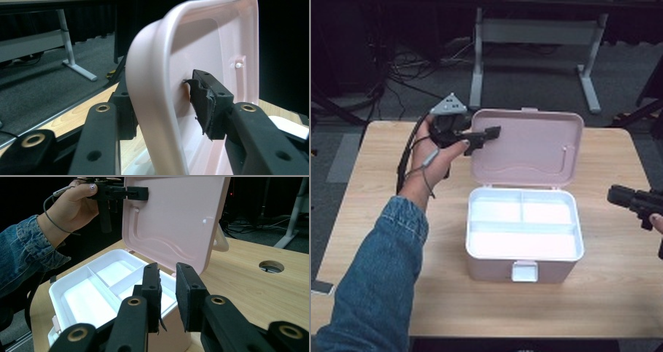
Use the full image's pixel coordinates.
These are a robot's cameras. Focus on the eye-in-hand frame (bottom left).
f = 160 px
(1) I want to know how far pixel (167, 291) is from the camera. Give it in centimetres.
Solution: about 24.4 cm
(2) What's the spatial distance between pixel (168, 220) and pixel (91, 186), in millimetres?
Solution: about 155 mm
